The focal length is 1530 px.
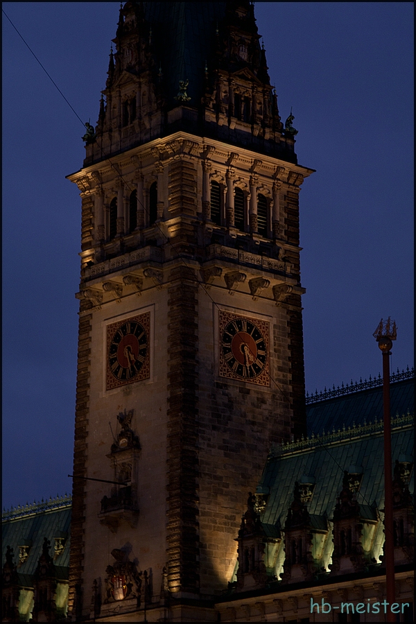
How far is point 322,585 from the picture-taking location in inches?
3081

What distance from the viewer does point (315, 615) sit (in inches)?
3100

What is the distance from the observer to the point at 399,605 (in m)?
74.7

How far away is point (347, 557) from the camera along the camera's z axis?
7812cm

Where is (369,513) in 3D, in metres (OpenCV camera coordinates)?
(8.35, 10.43, 79.44)

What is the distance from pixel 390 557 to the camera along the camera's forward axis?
61.1m

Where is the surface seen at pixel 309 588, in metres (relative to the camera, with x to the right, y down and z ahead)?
(5.21, 14.18, 78.75)

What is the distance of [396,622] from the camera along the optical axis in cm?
7412

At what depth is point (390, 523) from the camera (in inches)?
2530

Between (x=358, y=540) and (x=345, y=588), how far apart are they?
2.54m

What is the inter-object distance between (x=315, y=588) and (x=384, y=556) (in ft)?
13.8

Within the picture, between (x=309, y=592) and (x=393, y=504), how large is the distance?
677 cm

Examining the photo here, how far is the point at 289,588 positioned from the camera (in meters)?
79.8

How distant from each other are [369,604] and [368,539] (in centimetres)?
371

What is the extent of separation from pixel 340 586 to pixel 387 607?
9863 mm

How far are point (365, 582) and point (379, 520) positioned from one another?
13.7ft

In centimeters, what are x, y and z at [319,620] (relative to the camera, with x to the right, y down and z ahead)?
(572, 1578, 7838)

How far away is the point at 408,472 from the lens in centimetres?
7938
